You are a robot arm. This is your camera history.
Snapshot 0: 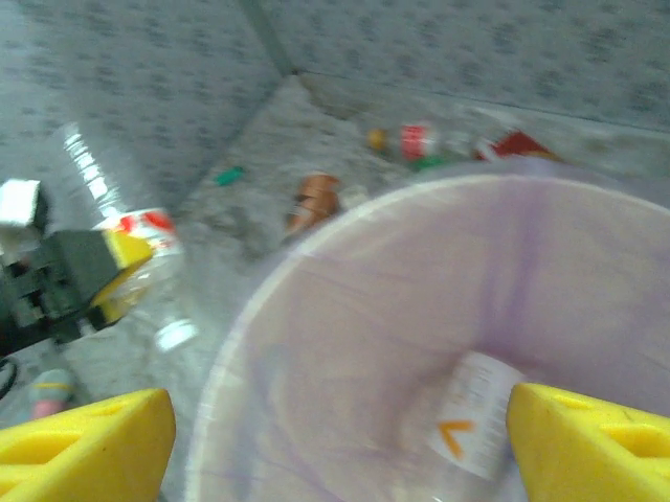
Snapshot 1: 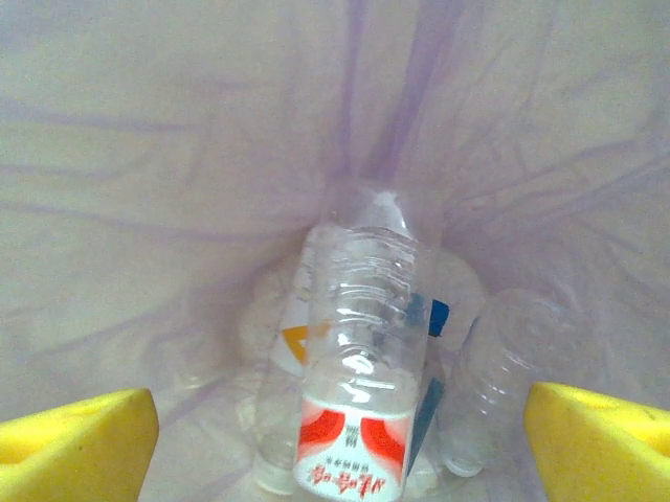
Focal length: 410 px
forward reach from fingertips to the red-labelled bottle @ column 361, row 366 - 94 millimeters
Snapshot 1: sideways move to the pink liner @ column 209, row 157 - Left 48 millimeters
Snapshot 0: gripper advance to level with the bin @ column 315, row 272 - 139 millimeters
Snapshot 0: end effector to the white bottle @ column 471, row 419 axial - 195 millimeters
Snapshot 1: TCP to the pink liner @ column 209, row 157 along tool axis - 82 millimeters
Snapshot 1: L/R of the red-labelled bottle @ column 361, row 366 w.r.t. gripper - Right
